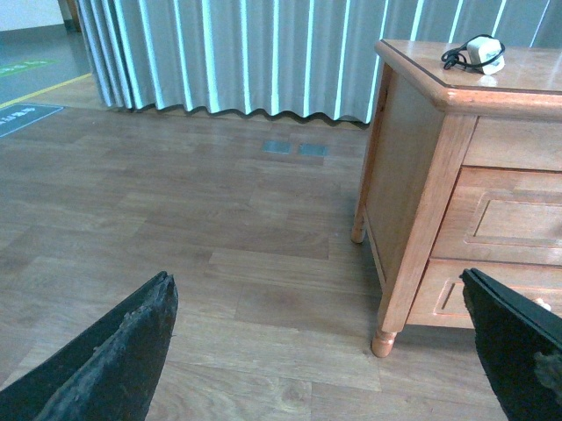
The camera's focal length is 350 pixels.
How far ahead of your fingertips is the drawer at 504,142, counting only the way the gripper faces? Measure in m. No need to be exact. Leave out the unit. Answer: 0.32
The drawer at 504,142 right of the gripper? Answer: yes
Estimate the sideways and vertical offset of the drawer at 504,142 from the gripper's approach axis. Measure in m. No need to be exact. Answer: right 0.25, then down 0.06
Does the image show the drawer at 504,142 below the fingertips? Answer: no
